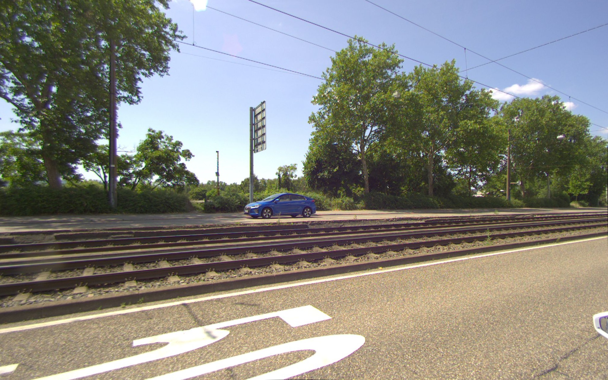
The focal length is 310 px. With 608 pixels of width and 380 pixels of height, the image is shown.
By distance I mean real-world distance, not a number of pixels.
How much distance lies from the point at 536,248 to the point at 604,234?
6161 mm

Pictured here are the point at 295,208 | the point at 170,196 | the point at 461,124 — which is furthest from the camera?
the point at 461,124

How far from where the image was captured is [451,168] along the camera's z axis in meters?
42.9

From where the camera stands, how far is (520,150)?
156 feet

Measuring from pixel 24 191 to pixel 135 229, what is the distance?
39.8 feet

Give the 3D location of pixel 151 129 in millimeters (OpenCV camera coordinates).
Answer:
(-13957, -5431, 28053)

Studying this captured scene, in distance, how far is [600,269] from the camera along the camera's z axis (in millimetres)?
6267

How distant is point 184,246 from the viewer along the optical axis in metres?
7.72

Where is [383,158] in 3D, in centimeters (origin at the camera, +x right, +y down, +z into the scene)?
(860, -358, 3468)

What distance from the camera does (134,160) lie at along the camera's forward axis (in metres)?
26.9

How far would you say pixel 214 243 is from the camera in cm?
819

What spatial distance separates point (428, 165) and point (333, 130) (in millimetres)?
13736

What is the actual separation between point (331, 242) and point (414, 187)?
33637mm

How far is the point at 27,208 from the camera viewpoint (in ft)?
55.2

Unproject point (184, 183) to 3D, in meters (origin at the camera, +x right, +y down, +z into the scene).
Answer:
(-12.21, -0.85, 31.33)

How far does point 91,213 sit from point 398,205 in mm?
26768

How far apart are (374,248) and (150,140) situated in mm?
25681

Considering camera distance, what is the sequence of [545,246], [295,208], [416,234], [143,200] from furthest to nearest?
[143,200] > [295,208] > [416,234] > [545,246]

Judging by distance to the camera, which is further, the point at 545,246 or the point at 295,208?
the point at 295,208

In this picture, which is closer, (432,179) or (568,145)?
(432,179)

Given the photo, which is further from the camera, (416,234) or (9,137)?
(9,137)

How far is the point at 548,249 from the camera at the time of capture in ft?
28.5

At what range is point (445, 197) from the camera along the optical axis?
125ft
